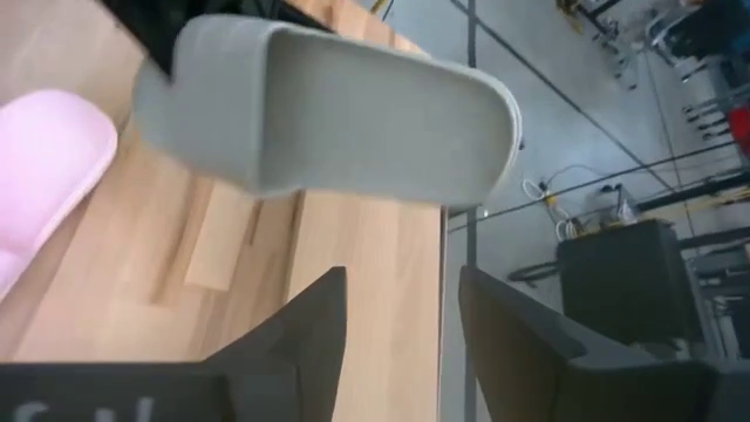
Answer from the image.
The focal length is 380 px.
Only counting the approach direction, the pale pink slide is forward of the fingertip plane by 212 millimeters.
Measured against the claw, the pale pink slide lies left.
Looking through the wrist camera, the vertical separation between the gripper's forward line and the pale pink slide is 8 millimeters up.
